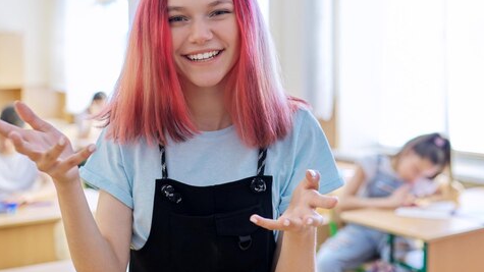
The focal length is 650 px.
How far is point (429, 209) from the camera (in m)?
3.275
